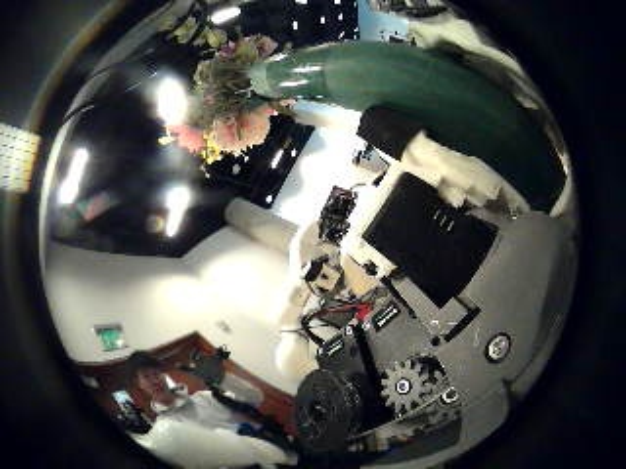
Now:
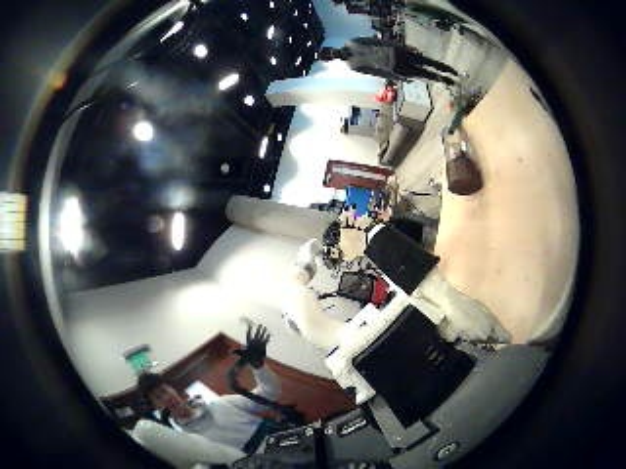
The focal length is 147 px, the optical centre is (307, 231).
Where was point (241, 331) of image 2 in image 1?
[217, 335]
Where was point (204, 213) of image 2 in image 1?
[204, 206]
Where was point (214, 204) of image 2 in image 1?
[215, 200]
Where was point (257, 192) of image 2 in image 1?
[259, 200]
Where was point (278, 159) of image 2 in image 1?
[287, 173]
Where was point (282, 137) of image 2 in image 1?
[296, 154]
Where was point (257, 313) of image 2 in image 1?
[235, 321]
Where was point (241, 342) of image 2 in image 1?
[216, 347]
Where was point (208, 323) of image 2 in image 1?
[184, 318]
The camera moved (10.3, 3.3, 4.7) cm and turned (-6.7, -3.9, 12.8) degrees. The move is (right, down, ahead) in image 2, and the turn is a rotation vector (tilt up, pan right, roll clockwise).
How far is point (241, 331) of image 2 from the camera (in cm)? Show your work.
Same point in image 1: (217, 335)
Lens distortion: too large to triangulate
Estimated depth ≈ 137.7 cm
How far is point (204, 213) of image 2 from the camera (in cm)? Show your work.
Same point in image 1: (204, 206)
Lens distortion: too large to triangulate
Estimated depth ≈ 268.1 cm
